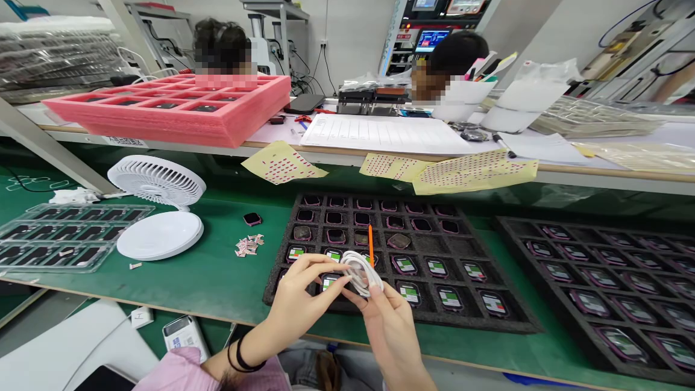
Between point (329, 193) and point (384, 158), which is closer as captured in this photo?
point (384, 158)

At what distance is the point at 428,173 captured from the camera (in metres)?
0.41

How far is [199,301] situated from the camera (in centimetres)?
29.0

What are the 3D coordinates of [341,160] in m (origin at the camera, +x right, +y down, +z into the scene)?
(-0.015, -0.090, 0.385)

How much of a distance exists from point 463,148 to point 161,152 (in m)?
1.16

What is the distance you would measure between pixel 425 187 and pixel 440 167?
7.0 centimetres

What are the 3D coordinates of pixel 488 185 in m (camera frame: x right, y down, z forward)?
(0.266, -0.025, 0.429)

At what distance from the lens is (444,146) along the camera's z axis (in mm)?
387

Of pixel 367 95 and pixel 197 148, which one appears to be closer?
pixel 197 148

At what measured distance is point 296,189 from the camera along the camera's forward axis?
0.93 m

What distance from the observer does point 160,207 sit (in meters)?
0.45

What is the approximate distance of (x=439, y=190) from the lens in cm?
45.2

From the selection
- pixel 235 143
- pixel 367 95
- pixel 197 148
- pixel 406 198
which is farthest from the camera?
pixel 406 198

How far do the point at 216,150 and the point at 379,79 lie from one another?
1.409 ft

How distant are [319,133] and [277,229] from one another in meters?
0.31

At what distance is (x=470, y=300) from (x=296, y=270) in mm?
327

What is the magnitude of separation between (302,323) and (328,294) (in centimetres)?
4.5

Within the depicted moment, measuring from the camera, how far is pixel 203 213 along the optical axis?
46.4 cm

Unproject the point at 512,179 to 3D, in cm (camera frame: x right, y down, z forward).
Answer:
(29.1, -3.6, 40.9)

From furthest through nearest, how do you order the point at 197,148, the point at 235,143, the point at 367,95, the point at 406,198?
the point at 406,198, the point at 367,95, the point at 197,148, the point at 235,143

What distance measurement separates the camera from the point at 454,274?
1.349 ft

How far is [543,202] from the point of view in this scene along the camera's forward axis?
127.2 centimetres
